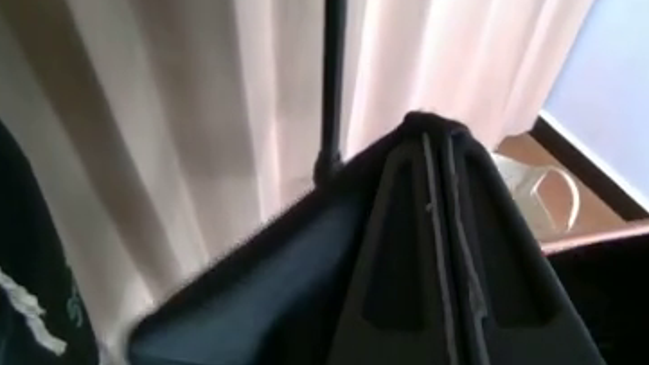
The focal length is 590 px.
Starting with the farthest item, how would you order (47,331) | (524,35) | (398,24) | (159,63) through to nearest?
(524,35), (398,24), (159,63), (47,331)

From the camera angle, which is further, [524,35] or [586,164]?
[586,164]

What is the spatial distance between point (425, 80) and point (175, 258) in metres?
0.585

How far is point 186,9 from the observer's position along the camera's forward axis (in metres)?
0.667

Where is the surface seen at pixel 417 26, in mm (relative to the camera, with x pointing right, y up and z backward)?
(162, 269, -991)

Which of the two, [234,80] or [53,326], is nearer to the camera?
[53,326]

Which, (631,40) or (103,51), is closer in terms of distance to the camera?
(103,51)

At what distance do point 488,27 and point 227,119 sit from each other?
2.043 ft

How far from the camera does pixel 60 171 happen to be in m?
0.755

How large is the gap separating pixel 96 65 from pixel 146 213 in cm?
31.3

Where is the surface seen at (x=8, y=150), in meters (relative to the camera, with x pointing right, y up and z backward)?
(-0.251, 0.026, -0.498)

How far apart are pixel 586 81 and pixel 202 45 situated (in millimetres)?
1189

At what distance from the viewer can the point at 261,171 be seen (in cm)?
102.0

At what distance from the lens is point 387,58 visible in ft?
3.319

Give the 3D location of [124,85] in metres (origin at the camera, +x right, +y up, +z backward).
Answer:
(-0.227, 0.112, -0.703)

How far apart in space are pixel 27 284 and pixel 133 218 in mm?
434

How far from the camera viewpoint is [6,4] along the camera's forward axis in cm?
55.4

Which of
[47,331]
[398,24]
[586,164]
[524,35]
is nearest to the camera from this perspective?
[47,331]

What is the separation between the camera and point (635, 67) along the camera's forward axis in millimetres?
1367

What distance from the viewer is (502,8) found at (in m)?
1.157

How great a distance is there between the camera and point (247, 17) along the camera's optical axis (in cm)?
73.6

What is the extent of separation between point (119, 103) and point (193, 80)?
92 millimetres

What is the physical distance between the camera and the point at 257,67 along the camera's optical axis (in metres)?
0.818
